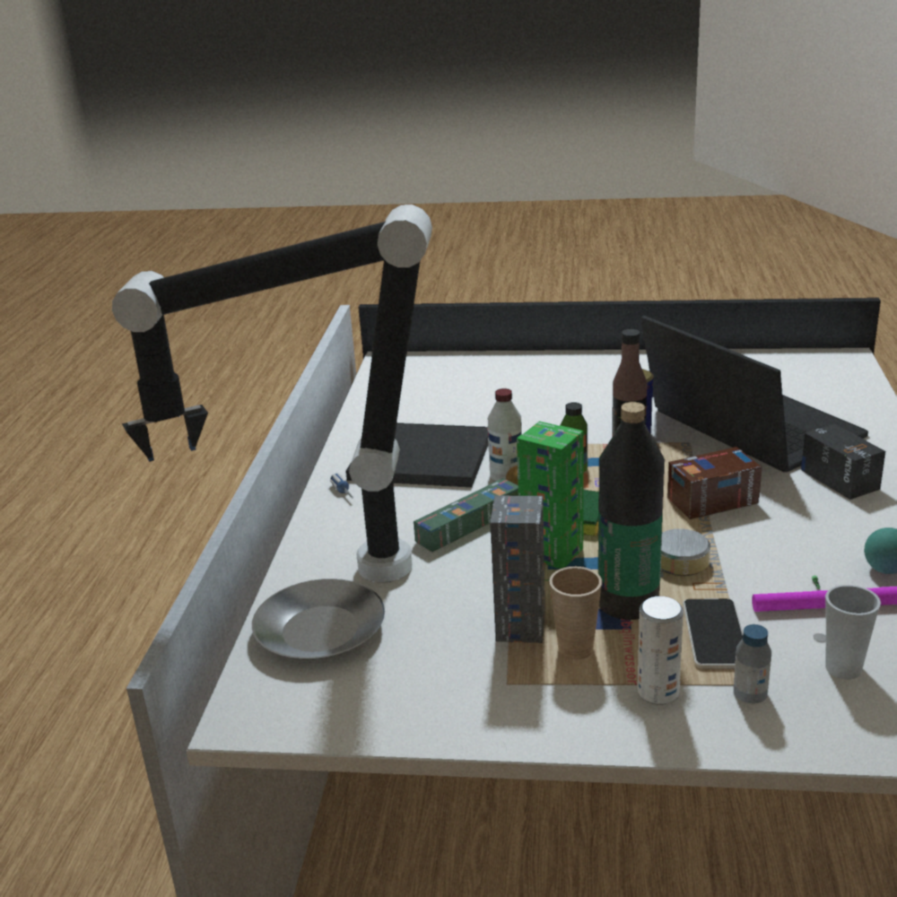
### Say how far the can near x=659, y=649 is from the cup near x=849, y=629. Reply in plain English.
It comes to 0.8 feet.

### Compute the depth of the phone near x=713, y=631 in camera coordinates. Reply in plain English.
It's 5.0 feet away.

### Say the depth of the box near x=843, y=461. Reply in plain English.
The camera is 6.0 feet from the box near x=843, y=461.

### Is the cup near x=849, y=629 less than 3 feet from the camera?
no

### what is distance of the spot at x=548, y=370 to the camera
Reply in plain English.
Close to 7.7 feet.

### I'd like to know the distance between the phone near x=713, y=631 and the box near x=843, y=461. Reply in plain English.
1.5 feet or so.

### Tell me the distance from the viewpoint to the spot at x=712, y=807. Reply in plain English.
I'd say 7.1 feet.

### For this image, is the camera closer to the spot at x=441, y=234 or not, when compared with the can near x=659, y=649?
no

